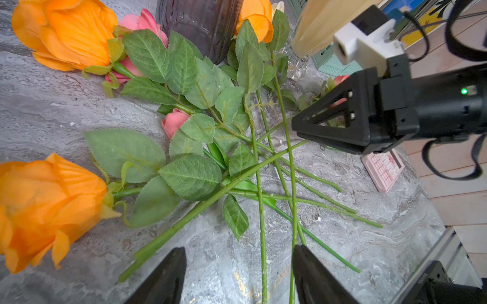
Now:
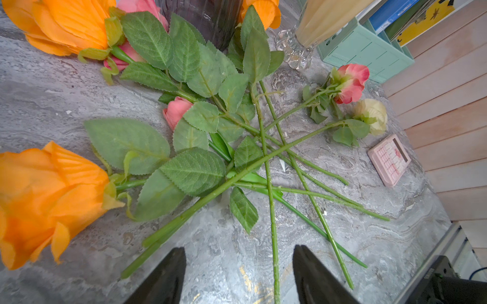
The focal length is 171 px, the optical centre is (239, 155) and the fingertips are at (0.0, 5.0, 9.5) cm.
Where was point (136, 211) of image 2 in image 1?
[132, 218]
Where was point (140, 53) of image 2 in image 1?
[140, 68]
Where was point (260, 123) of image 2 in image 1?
[252, 132]
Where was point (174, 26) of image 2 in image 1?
[173, 42]
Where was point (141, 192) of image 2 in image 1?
[137, 200]
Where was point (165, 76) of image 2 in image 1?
[164, 89]
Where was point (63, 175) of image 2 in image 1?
[64, 186]
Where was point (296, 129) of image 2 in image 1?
[291, 137]
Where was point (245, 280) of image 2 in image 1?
[240, 285]
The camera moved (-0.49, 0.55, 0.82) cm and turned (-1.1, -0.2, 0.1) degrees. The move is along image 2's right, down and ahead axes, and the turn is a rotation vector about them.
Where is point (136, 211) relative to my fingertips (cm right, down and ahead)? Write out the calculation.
Same point in image 1: (132, 218)
Lens distortion: small
With the camera's turn undone = (132, 218) rotated by (1.1, 0.2, -0.1) degrees = (134, 214)
Shift in y = 214 - 211 = 3 px, too small to triangulate
Estimated depth ~ 12.9 cm
Right of the camera ~ -7.8 cm
Down from the camera ~ 4.0 cm
Offset = (right, down, depth) - fingertips = (-7.8, 4.0, 12.9) - (0.0, 5.0, 9.5) = (-7.8, -1.0, 3.4) cm
Is that point where the fingertips would close? no
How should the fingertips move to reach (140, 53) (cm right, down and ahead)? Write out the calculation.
Same point in image 1: (140, 68)
Lens distortion: small
With the camera's turn undone = (140, 68) rotated by (1.1, 0.2, -0.1) degrees = (140, 64)
Shift in y = 64 - 53 = 11 px
Pixels from centre = 64 - 155 = -91 px
Depth = (focal length * move down - pixels from centre * move ahead) / shift = (171 * 0.55 - (-91) * 0.82) / 11 = (94.05 - (-74.62)) / 11 = 168.67 / 11 = 15.3 cm
Right of the camera ~ -8.8 cm
Down from the camera ~ -8.6 cm
Offset = (right, down, depth) - fingertips = (-8.8, -8.6, 15.3) - (0.0, 5.0, 9.5) = (-8.8, -13.6, 5.8) cm
Is that point where the fingertips would close? no
